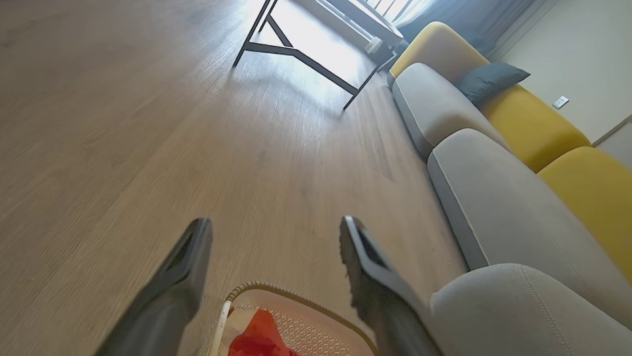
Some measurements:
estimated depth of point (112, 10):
112 cm
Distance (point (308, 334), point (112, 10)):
130 cm
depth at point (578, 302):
67 cm
